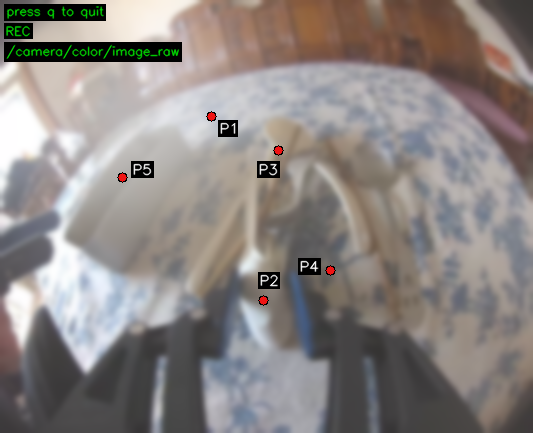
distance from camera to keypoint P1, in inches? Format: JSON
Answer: {"result_in": 13.6}
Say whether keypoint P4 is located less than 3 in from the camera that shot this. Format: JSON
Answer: {"result": false}
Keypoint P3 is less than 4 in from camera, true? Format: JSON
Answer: {"result": false}
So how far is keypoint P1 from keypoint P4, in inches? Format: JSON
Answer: {"result_in": 13.9}
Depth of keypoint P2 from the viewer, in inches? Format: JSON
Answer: {"result_in": 4.4}
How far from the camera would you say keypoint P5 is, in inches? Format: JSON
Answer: {"result_in": 10.5}
